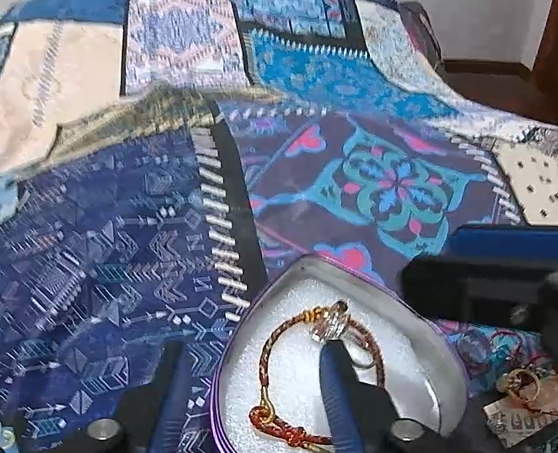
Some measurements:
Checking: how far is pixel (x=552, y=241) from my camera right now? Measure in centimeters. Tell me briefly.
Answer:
Roughly 11.2 centimeters.
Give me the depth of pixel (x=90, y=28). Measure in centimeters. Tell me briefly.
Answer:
Roughly 51.2 centimeters.
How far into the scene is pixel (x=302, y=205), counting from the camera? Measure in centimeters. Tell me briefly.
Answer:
It's about 23.8 centimeters away.
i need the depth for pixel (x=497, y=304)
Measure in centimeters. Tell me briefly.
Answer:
Roughly 8.8 centimeters.
